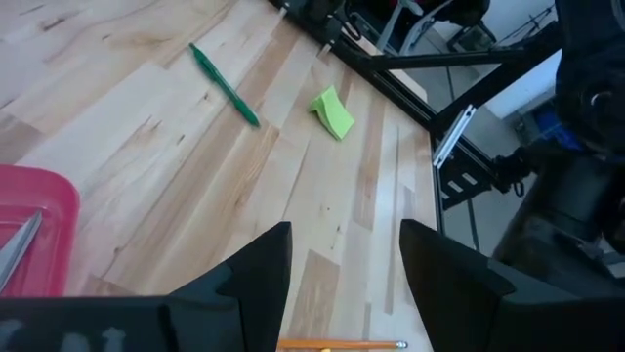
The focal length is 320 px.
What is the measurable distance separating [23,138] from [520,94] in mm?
5441

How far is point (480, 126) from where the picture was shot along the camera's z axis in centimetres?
404.6

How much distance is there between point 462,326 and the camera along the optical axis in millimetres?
69

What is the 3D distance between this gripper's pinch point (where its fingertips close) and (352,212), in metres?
0.34

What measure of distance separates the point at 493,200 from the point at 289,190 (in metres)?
3.23

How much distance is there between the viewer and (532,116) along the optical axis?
475.3 centimetres

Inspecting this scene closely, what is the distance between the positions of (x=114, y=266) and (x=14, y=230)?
2.68 inches

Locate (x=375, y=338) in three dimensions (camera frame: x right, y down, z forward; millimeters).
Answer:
(68, 180, 356)

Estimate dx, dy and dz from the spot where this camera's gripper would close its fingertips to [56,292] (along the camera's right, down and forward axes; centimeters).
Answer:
(-18.9, 5.9, 10.6)

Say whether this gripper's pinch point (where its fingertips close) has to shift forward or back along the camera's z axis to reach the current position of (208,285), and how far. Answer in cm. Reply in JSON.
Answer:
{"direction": "back", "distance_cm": 4.7}

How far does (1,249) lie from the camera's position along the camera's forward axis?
20.8cm

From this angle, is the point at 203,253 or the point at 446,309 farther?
the point at 203,253

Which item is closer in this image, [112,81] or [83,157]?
[83,157]

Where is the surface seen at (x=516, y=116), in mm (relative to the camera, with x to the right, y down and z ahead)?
(3157, -984, 4936)

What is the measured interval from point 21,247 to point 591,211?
1.320 feet

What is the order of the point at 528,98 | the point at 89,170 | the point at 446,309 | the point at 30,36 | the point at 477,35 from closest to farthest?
the point at 446,309
the point at 89,170
the point at 30,36
the point at 528,98
the point at 477,35

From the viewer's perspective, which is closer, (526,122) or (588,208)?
(588,208)

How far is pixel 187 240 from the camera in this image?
291mm

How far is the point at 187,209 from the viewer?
1.002ft

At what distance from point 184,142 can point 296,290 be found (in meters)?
0.20

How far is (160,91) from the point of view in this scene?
1.166 feet

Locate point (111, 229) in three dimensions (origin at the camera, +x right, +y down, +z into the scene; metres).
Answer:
(-0.168, 0.041, 0.258)

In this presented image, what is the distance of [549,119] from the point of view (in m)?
4.49

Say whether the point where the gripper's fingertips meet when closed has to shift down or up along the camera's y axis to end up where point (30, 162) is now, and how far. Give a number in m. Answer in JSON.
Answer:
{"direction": "up", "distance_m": 0.032}

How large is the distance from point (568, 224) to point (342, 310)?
226 mm

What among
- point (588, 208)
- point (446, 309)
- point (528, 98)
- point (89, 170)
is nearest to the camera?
point (446, 309)

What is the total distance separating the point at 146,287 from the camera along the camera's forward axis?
252 millimetres
